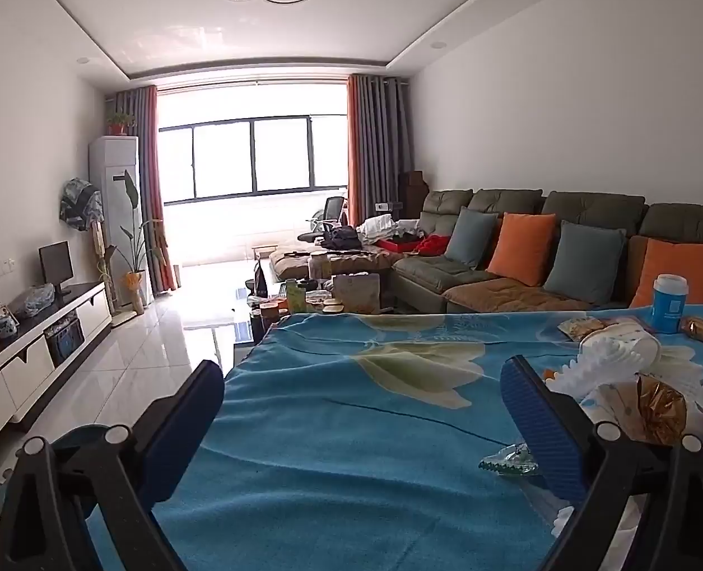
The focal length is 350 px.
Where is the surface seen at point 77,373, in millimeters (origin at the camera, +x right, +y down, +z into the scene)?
(-1757, 600, 1639)

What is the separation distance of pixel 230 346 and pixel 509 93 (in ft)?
8.975

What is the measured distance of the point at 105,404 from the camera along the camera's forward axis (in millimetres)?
1392

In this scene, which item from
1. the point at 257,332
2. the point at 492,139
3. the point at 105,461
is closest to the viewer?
the point at 105,461

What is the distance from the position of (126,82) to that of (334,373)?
3890mm

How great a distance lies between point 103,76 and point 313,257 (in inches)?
114.29

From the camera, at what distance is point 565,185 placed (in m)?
1.799

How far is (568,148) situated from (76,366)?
3.445 meters

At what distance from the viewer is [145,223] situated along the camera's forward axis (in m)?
2.991

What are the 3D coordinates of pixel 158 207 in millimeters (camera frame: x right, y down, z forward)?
(-2058, -790, 3190)

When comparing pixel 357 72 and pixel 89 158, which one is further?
pixel 357 72

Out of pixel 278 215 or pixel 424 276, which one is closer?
pixel 424 276

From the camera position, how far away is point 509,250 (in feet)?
5.956

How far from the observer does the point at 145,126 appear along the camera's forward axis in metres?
2.895

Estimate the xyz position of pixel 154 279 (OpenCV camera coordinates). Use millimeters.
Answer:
(-2079, -33, 3223)

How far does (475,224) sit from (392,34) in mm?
1955

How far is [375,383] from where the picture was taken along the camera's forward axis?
31.8 centimetres

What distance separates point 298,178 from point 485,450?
4.929 m

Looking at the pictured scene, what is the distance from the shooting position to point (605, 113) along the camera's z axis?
1.371m

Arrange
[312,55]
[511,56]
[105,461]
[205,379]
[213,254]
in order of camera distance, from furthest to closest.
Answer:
[213,254] → [312,55] → [511,56] → [205,379] → [105,461]

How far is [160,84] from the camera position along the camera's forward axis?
9.344 feet

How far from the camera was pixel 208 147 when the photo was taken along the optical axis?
4292 millimetres

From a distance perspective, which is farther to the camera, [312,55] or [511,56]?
[312,55]
